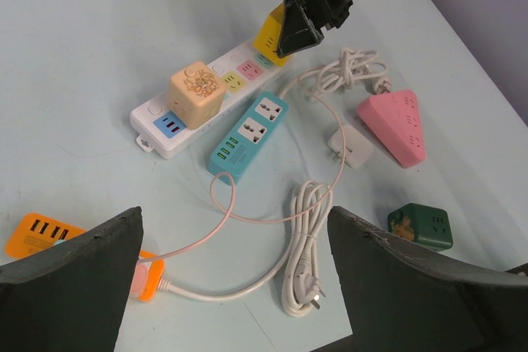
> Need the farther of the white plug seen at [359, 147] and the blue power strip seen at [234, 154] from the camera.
white plug
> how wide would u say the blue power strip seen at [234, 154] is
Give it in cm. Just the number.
4.9
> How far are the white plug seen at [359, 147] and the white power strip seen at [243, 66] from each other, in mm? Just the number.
227
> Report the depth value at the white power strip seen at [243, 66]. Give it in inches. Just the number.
19.8
